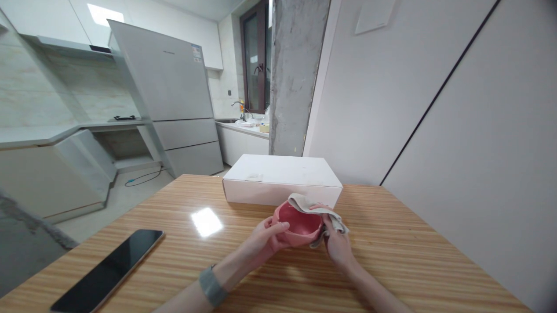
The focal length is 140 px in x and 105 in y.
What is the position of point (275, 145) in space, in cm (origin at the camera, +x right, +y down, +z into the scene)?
(-2.0, -9.7, 87.9)

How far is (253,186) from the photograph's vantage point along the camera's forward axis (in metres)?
0.399

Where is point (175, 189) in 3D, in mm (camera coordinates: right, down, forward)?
(-397, 169, 507)

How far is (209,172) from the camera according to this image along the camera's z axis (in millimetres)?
1626

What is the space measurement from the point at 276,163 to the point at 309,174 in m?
0.129

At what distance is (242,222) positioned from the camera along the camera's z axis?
0.377 meters

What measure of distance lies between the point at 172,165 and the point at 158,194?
117.5 cm

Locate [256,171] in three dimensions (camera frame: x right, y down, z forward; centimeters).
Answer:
(-7.2, 6.5, 45.1)

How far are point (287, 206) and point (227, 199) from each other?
20.8 cm

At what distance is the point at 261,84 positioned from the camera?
5.907 ft

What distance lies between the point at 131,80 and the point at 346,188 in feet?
5.608

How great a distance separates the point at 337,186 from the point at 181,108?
4.886 ft

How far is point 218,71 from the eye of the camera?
2.010m

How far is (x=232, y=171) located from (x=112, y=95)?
2327mm

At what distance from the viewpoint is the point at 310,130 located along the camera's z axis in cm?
73.4

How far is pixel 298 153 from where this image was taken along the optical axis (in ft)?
2.550

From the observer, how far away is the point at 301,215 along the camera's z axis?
0.338 m

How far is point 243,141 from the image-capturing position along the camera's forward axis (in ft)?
4.515
